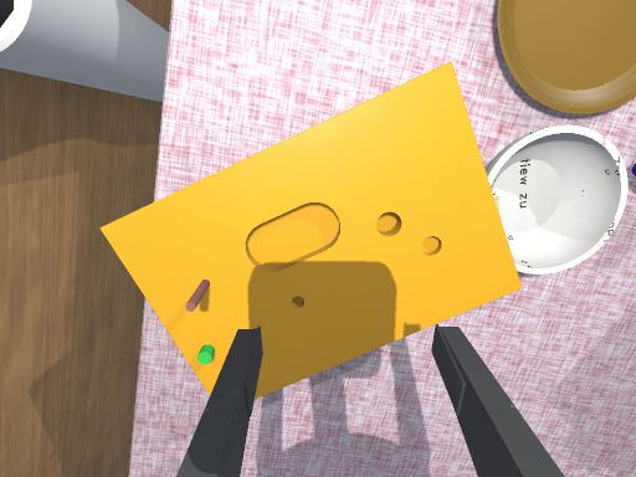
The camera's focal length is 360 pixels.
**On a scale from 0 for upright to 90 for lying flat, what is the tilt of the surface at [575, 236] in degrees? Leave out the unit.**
28

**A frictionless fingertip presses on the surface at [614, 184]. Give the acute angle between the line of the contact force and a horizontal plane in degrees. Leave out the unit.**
9

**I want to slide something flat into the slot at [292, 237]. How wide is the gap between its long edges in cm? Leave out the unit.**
3

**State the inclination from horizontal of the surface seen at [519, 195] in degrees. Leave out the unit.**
0

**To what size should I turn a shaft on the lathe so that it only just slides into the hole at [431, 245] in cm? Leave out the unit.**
1

